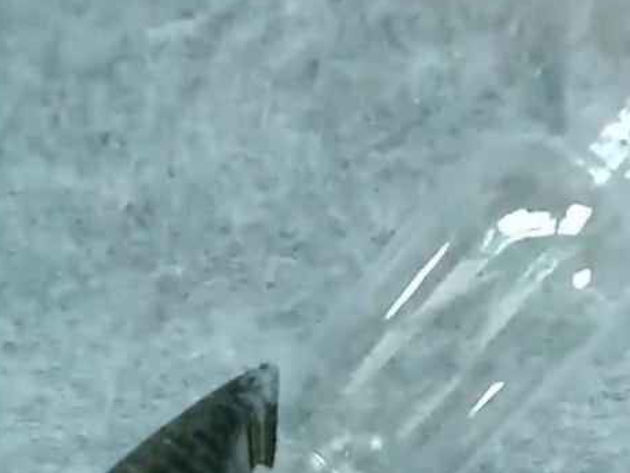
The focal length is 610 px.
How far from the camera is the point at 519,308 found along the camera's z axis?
0.14m

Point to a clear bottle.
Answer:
(491,313)

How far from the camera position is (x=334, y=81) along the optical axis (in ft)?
0.42

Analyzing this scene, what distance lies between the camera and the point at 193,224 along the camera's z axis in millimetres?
142

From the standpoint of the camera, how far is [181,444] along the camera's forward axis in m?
0.10

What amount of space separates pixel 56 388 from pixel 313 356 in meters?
0.07

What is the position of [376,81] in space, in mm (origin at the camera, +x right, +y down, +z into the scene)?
(13, -32, 128)

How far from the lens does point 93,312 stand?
0.15 metres

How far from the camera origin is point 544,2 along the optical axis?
0.392 ft

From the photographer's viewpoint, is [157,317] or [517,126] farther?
[157,317]

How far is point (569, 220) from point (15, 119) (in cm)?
12.2

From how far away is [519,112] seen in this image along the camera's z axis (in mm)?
126

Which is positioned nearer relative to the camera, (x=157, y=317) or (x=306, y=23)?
(x=306, y=23)

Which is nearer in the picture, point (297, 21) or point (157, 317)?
point (297, 21)

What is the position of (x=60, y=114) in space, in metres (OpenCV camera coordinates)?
(-0.055, -0.026, 0.137)

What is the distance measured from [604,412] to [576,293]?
3.2cm

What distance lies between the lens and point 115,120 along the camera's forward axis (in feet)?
0.45
